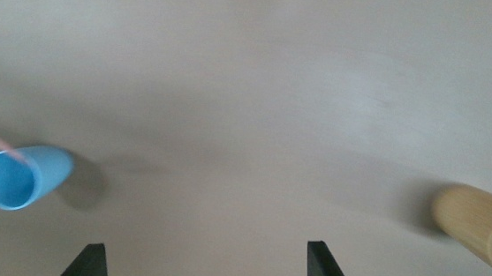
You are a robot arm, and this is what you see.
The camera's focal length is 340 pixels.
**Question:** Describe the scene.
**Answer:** A plain, pale grey surface fills most of the view. A blue cup lies on its side at the left edge, and a rounded tan object is partly visible at the right edge. Two dark gripper tips show at the bottom.

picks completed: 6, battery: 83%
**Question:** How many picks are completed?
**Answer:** 6 picks are completed.

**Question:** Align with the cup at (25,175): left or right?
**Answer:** left

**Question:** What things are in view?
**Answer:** Blue cup, rounded tan object, dark gripper tips, grey surface.

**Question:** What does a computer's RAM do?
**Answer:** RAM temporarily holds the data and programs a computer is using.

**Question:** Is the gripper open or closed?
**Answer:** The gripper is open.

